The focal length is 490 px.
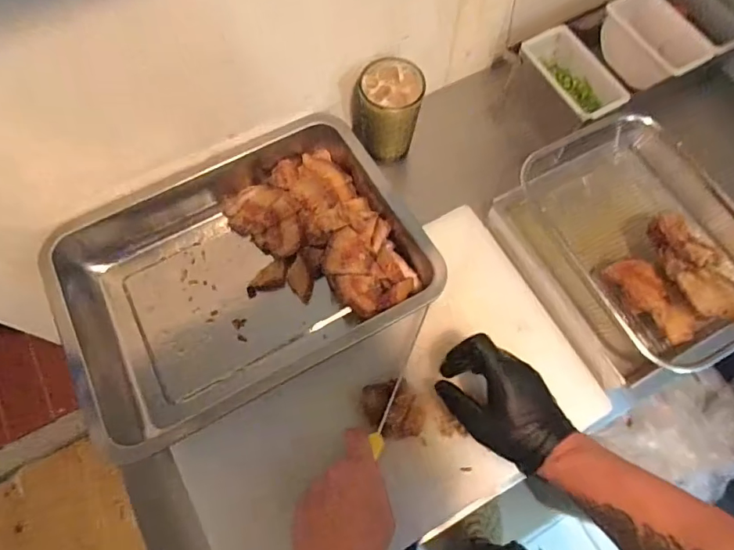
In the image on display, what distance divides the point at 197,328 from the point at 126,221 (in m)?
0.166

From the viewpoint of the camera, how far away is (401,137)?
0.610 meters

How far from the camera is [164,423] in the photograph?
0.510m

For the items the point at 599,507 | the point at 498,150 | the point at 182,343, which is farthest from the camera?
the point at 498,150

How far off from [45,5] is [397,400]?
51.8cm

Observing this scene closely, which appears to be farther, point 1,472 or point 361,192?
point 1,472

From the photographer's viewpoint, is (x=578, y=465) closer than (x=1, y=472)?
Yes

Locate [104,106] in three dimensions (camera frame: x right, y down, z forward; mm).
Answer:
(-292, -187, 538)

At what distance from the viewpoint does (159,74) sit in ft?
1.786

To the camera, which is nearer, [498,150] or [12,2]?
[12,2]

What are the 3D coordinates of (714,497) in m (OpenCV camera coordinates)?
(0.595, 0.382, 0.846)

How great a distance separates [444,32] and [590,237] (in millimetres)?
326

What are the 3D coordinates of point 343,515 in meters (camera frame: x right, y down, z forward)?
(-0.021, 0.208, 0.424)

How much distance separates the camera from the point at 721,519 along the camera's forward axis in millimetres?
334

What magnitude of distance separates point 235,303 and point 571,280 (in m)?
0.411

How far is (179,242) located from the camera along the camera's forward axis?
626 mm

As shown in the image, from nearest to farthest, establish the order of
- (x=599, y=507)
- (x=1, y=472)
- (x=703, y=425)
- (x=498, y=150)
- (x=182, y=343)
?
(x=599, y=507)
(x=182, y=343)
(x=498, y=150)
(x=703, y=425)
(x=1, y=472)

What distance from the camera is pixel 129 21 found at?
0.507 m

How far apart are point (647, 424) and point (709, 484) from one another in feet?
0.425

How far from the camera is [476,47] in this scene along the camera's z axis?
2.209ft

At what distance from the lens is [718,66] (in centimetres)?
72.3

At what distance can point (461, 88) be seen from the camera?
72.4 cm

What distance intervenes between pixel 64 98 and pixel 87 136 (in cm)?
4.5
